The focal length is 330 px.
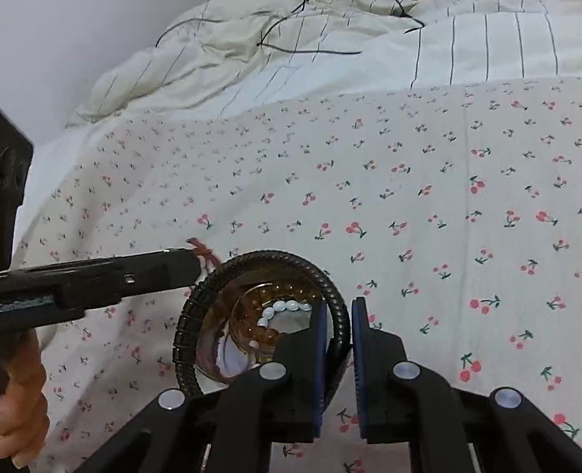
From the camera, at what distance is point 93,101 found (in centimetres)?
61.0

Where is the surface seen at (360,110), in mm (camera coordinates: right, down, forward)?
(83, -156, 375)

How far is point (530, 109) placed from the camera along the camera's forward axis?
0.818 feet

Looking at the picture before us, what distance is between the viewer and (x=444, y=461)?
0.047 m

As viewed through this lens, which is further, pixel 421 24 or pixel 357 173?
pixel 421 24

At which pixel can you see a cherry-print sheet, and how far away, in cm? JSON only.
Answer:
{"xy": [522, 244], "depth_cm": 18.2}

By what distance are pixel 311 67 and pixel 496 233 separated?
467 millimetres

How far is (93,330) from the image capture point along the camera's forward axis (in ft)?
1.031

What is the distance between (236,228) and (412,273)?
17.8 centimetres

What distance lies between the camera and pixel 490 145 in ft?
0.821

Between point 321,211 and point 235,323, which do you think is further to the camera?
point 321,211

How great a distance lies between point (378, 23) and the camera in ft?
1.828

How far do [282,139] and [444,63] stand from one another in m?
0.270

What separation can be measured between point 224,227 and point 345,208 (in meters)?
0.125

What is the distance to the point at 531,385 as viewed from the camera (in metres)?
0.123

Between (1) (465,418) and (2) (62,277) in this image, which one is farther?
(2) (62,277)

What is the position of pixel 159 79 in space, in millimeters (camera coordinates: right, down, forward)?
(-315, -353, 644)

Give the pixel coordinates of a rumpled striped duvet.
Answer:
(390, 32)

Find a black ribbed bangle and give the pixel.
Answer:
[253,257]

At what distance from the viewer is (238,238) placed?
31.2 cm
